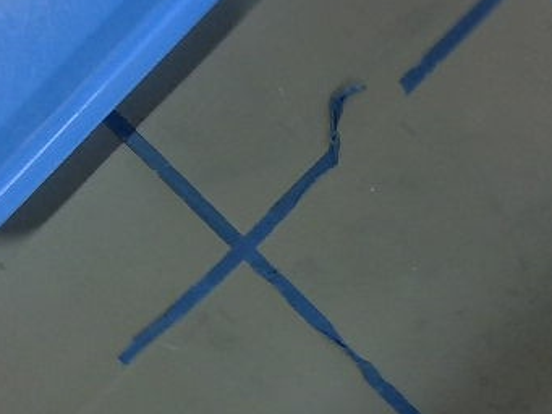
(1) Under 220 mm from the camera, the surface at (x=272, y=306)? Answer in JSON.
Solution: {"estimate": false}
(2) If I'm looking through this camera, how far away is the surface at (x=530, y=126)? (Unit: mm) Roughly is fine. Answer in JSON.
Solution: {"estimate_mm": 460}
(3) How far would I have to move to get from the surface at (x=423, y=322) to the surface at (x=272, y=306) in a straight line? (Unit: mm) Roughly is fine. Answer in JSON.
Solution: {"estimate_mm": 94}
